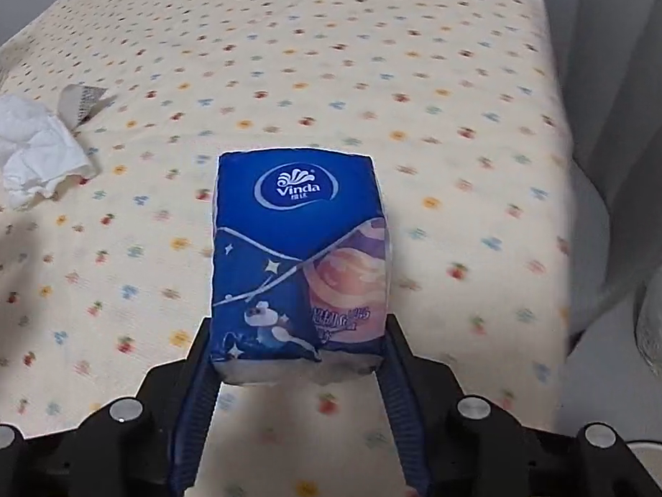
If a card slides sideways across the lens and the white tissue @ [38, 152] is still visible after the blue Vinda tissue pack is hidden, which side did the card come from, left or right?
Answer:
right
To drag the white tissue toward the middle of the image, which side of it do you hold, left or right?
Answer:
right
